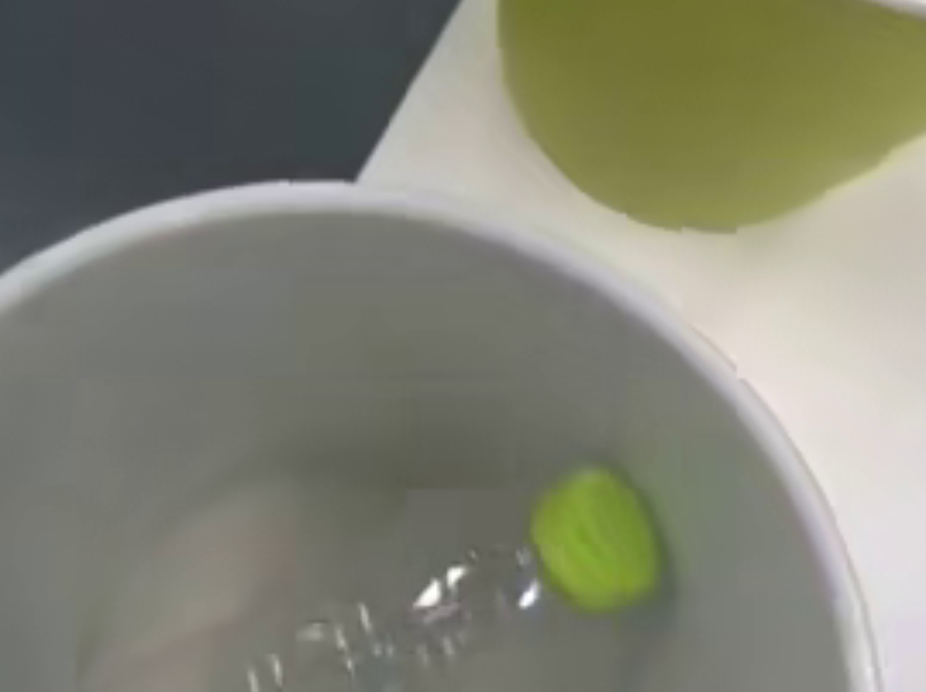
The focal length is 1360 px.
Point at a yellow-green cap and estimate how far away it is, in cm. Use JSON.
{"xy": [597, 535], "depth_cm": 31.6}
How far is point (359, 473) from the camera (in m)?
0.46
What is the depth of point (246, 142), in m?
0.99
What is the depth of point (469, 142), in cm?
51.5
